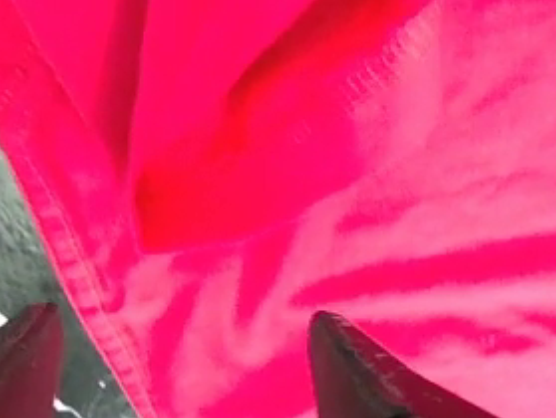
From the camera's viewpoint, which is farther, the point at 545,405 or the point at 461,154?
the point at 545,405

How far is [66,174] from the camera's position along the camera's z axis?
0.202 m

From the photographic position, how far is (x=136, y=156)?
7.04 inches

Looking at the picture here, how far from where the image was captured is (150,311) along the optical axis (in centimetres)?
22.1

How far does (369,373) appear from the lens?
11.3cm

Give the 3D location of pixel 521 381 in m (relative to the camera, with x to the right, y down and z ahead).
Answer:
(0.075, 0.054, 0.248)

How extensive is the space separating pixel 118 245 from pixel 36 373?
0.086m

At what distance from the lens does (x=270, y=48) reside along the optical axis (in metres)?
0.178

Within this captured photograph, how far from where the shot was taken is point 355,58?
0.164 metres

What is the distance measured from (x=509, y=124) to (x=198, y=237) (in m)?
0.088

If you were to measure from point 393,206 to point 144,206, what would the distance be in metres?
0.072

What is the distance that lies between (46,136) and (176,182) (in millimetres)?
39

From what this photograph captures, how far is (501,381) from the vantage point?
24.7 centimetres

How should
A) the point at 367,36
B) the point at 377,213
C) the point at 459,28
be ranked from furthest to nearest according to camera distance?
1. the point at 377,213
2. the point at 459,28
3. the point at 367,36

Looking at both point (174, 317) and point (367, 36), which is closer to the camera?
point (367, 36)

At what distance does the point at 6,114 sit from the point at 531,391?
0.179 metres

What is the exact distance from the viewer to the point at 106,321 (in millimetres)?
220

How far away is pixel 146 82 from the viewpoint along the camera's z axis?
16.9 centimetres

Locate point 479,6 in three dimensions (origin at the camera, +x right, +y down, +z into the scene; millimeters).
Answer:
(48, -49, 194)

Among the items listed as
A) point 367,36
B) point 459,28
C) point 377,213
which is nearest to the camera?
point 367,36

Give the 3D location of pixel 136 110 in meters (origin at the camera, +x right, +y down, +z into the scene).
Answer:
(-0.032, -0.022, 0.173)

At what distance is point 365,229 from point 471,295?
0.039m

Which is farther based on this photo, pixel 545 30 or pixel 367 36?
pixel 545 30
